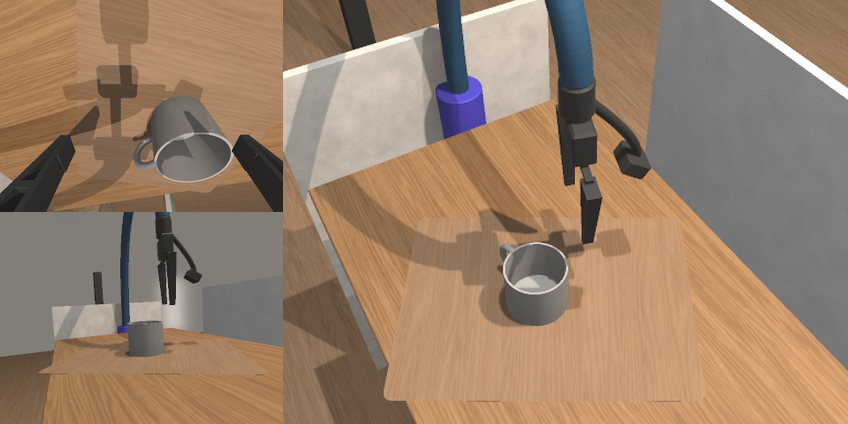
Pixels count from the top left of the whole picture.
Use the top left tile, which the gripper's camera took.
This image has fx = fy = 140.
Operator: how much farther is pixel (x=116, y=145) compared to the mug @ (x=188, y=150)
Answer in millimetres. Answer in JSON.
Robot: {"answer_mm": 35}
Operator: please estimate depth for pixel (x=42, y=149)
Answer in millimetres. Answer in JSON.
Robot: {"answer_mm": 270}
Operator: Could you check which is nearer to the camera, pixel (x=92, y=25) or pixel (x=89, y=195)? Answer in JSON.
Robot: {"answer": "pixel (x=92, y=25)"}
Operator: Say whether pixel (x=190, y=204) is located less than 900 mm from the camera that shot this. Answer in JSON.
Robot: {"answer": false}
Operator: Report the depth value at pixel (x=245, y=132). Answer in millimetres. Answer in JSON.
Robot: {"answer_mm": 245}
